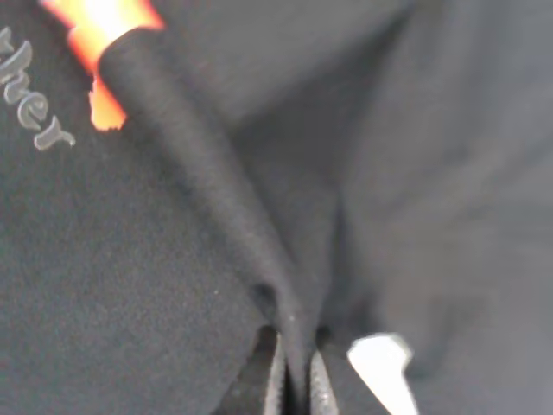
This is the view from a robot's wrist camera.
How far off is point (452, 172) from whoever took this picture? [millimetres]
Around 168mm.

camera to point (459, 115) distance pls
[millimetres]
Around 167mm.

Tell me how far it is between point (459, 115) and point (452, 172). [millimetres]
Around 18mm.

Find the depth of point (100, 291). [millimetres]
Around 160mm.

